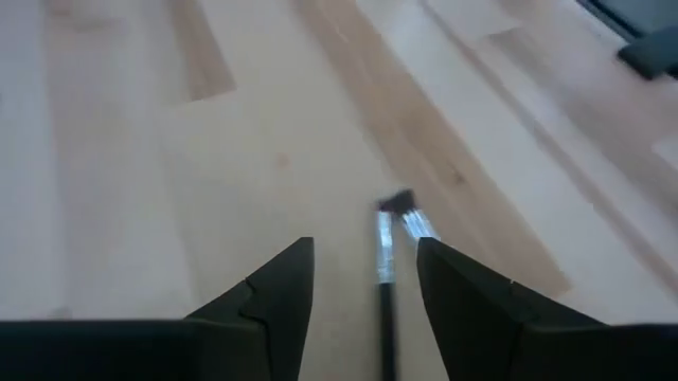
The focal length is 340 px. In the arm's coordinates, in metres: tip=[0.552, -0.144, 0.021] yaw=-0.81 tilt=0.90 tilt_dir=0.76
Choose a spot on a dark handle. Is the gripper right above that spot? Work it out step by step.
Dark handle: at (387, 308)
Spot straight below the gripper: (367, 278)
Error right in the picture ≈ 0.007 m
Error up in the picture ≈ -0.010 m
Picture right, in the arm's axes = (cos(yaw), sin(yaw)) = (cos(-0.81), sin(-0.81)) = (0.689, -0.724)
Picture up, in the arm's axes = (-sin(yaw), cos(yaw)) = (0.724, 0.689)
Move = error right * picture right + error up * picture up = 0.007 * (0.689, -0.724) + (-0.010) * (0.724, 0.689) = (-0.002, -0.012) m
Goal = tip + move = (0.552, -0.144) + (-0.002, -0.012) = (0.550, -0.156) m
Distance to move = sqrt((-0.002)^2 + (-0.012)^2) = 0.012 m
Lined up (within 0.02 m)? 0.012 < 0.02, so yes
